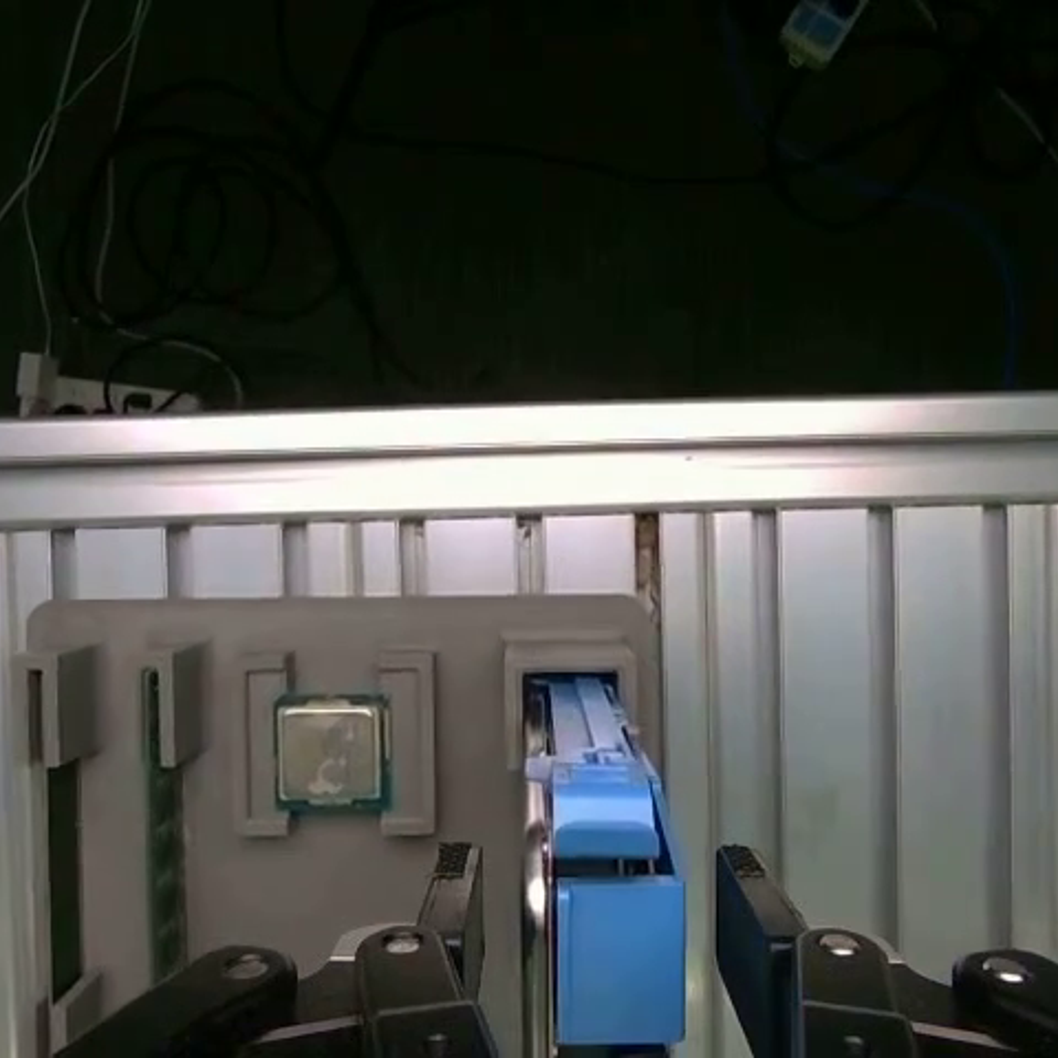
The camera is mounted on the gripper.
The grey holder is at a depth of 0.29 m.
The span of the processor chip from edge to edge is 0.04 m.
The disk sits 0.14 m from the camera.
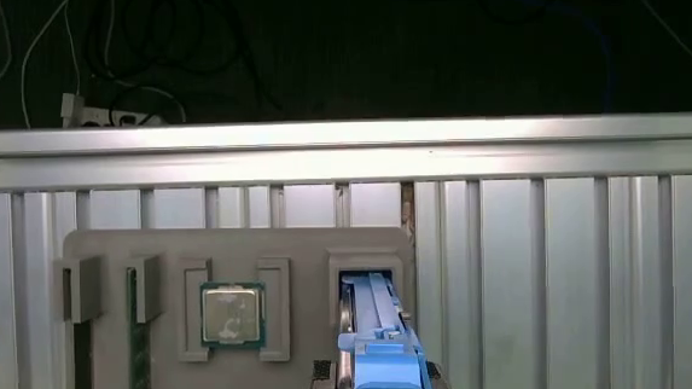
The processor chip is at a depth of 0.27 m.
The disk sits 0.12 m from the camera.
